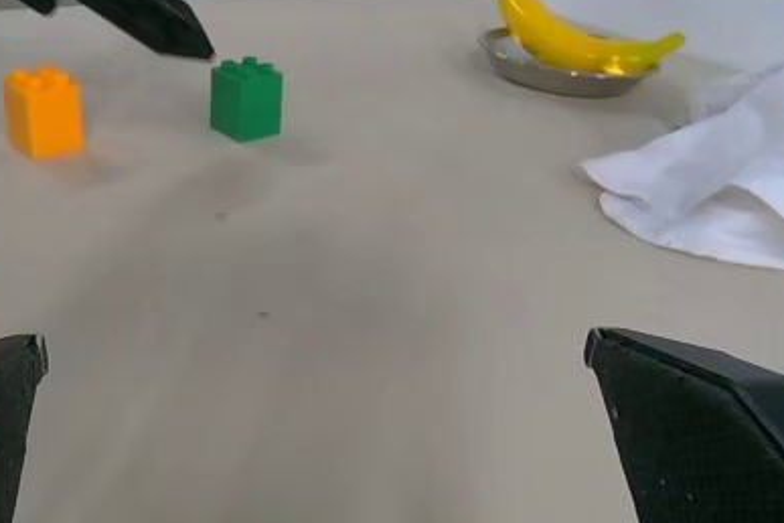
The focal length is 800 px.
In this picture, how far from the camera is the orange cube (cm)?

42.0 cm

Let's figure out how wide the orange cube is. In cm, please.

4.1 cm

